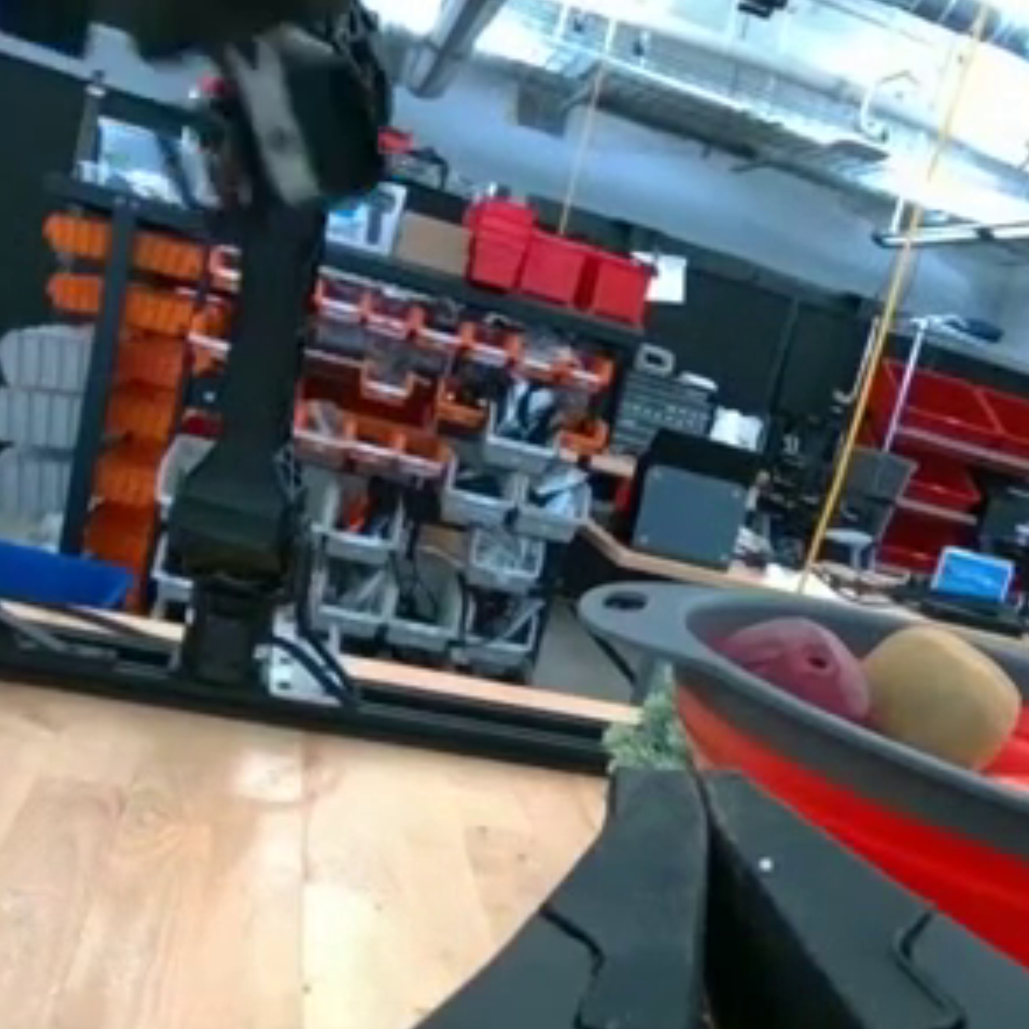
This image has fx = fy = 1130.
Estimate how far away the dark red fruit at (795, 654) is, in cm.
29.7
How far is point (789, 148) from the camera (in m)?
5.29
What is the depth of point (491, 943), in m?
0.56
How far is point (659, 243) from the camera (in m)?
5.26
